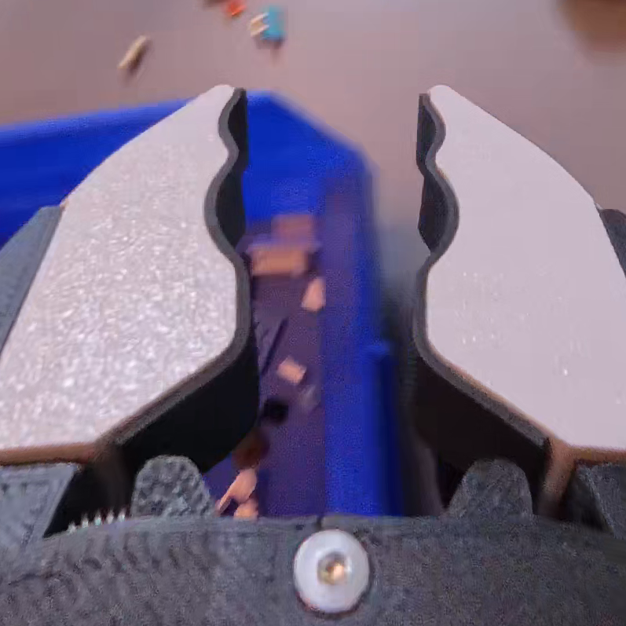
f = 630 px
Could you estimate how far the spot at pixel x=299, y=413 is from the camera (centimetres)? Maybe 26.5 centimetres.
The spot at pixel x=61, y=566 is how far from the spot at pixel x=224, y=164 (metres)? approx 0.060 metres
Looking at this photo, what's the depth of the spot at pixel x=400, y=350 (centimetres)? 25.4 centimetres.
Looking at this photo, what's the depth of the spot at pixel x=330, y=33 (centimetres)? It's about 26.2 centimetres away.
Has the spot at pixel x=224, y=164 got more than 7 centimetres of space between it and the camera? yep
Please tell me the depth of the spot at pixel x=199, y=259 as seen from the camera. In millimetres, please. Approximately 86 millimetres.
